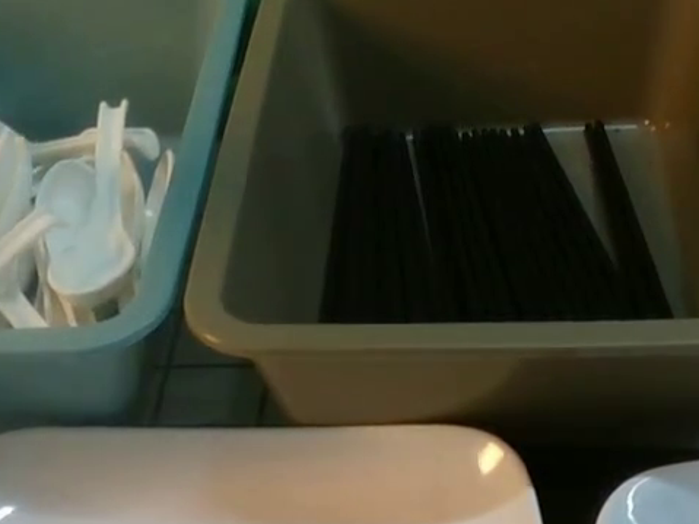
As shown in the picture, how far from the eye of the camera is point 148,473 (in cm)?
52.9

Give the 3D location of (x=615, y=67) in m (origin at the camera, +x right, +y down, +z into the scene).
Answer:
(0.139, -0.102, 0.709)

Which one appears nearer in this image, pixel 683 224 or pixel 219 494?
pixel 219 494

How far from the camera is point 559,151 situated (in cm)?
71.0

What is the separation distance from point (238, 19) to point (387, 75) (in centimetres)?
9.5

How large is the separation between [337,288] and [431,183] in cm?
9.6

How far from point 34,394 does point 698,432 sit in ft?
0.850

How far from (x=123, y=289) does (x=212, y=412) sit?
0.067 meters

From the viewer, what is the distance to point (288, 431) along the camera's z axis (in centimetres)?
52.9

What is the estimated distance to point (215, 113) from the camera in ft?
1.971

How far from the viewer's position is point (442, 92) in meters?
0.727

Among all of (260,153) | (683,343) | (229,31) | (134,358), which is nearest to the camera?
(683,343)

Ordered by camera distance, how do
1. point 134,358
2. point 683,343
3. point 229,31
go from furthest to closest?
point 229,31, point 134,358, point 683,343

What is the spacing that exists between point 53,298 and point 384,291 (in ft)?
0.505

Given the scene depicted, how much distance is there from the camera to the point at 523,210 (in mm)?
661

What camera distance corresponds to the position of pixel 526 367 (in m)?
0.479

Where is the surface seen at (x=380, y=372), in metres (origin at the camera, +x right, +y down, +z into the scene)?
(0.011, 0.041, 0.489)

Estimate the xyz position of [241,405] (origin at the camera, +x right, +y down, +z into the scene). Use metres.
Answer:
(-0.048, 0.063, 0.582)

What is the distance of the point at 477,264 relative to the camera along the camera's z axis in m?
0.632

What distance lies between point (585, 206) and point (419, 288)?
0.105 meters

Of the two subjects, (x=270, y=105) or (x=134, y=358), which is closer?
(x=134, y=358)

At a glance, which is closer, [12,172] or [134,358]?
[134,358]

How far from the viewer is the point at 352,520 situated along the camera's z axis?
1.672 feet
